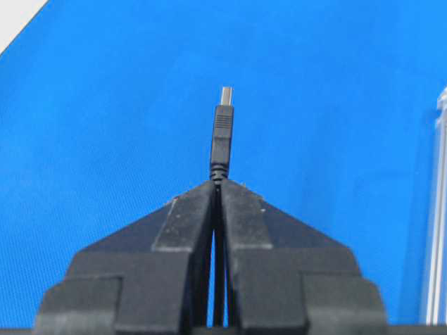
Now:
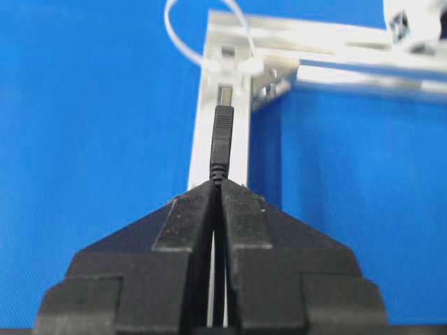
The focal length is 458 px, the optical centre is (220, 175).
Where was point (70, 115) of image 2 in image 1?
[305, 147]
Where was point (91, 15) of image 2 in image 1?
[322, 48]
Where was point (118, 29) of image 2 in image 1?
[349, 68]
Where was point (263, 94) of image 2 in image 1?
out of view
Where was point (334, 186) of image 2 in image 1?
out of view
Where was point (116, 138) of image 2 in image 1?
[350, 179]
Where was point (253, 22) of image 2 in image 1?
out of view
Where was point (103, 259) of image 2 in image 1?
on the gripper
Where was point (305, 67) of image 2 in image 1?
out of view
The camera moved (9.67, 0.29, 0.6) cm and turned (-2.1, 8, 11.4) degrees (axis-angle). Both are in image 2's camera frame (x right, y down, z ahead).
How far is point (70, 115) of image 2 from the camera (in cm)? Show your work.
Same point in image 1: (305, 147)
Lens distortion: small
With the camera's turn undone = (305, 147) rotated by (2.1, -8, -11.4) degrees = (232, 121)
Parallax in x = 232 - 70 = 162 px
Pixels from centre = 232 - 220 = 12 px
Depth = (focal length * move right - pixels from centre * move ahead) / parallax = (458 * 9.67 - 12 * 0.6) / 162 = (4428.86 - 7.2) / 162 = 4421.66 / 162 = 27.3 cm
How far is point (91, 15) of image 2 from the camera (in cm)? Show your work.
Same point in image 1: (322, 48)
Lens distortion: small
With the camera's turn undone = (322, 48) rotated by (2.1, -8, -11.4) degrees = (229, 21)
Parallax in x = 229 - 91 = 138 px
Pixels from centre = 229 - 220 = 9 px
Depth = (focal length * move right - pixels from centre * move ahead) / parallax = (458 * 9.67 - 9 * 0.6) / 138 = (4428.86 - 5.4) / 138 = 4423.46 / 138 = 32.1 cm
